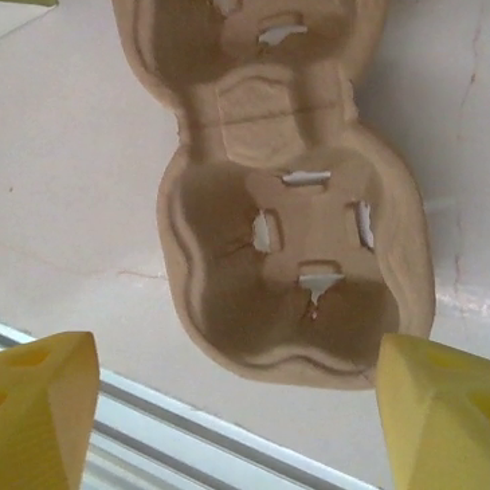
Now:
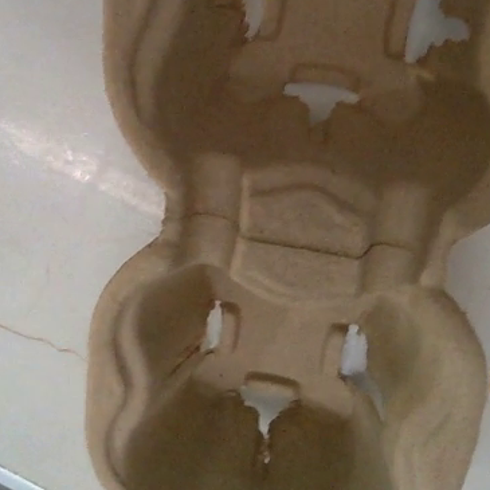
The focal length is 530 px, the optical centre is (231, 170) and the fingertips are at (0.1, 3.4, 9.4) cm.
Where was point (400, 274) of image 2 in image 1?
[338, 125]
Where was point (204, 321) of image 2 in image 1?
[251, 223]
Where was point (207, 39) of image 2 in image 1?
[185, 17]
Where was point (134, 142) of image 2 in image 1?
[149, 88]
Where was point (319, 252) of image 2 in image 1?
[267, 118]
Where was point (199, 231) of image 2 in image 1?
[208, 138]
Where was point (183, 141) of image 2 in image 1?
[180, 80]
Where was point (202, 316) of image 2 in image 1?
[246, 217]
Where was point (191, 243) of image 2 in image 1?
[205, 147]
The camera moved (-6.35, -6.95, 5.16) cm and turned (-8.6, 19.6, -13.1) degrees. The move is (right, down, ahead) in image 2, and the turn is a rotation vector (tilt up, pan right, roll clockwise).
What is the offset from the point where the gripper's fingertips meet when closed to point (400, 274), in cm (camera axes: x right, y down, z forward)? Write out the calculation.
Same point in image 1: (338, 125)
Lens distortion: small
Corrected for the turn = (338, 125) rotated by (8.6, -19.6, 13.1) degrees = (173, 49)
Shift in x = 173 - 400 = -227 px
Pixels from centre = 173 - 231 = -58 px
Depth = (focal length · move right - pixels from centre · move ahead) / shift = (530 · (-6.35) - (-58) · 5.16) / (-227) = (-3365.5 - (-299.28)) / (-227) = -3066.22 / (-227) = 13.5 cm
Right of the camera = (x - centre x) · depth / focal length = (400 - 231) · 13.5 / 530 = 4.3 cm
Down from the camera = (y - centre y) · depth / focal length = (274 - 170) · 13.5 / 530 = 2.6 cm
Offset = (right, down, depth) - fingertips = (4.3, 2.6, 13.5) - (0.1, 3.4, 9.4) = (4.2, -0.8, 4.1) cm
Between the fingers? no
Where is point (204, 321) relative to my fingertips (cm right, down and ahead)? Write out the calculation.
Same point in image 1: (251, 223)
Lens distortion: small
Corrected for the turn = (251, 223) rotated by (8.6, -19.6, 13.1) degrees = (62, 126)
Shift in y = 126 - 321 = -195 px
Pixels from centre = 126 - 170 = -44 px
Depth = (focal length · move down - pixels from centre · move ahead) / shift = (530 · (-6.95) - (-44) · 5.16) / (-195) = (-3683.5 - (-227.04)) / (-195) = -3456.46 / (-195) = 17.7 cm
Right of the camera = (x - centre x) · depth / focal length = (204 - 231) · 17.7 / 530 = -0.9 cm
Down from the camera = (y - centre y) · depth / focal length = (321 - 170) · 17.7 / 530 = 5.0 cm
Offset = (right, down, depth) - fingertips = (-0.9, 5.0, 17.7) - (0.1, 3.4, 9.4) = (-1.0, 1.6, 8.3) cm
Between the fingers? no
